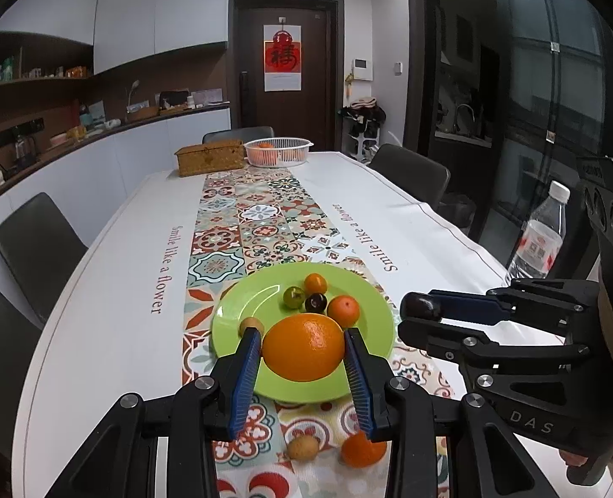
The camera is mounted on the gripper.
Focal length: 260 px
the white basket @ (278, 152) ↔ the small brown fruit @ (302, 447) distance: 866 mm
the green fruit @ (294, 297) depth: 324 mm
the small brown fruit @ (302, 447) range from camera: 171 mm
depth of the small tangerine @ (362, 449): 159 mm
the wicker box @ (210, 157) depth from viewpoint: 870 mm
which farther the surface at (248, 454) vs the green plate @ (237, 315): the green plate @ (237, 315)
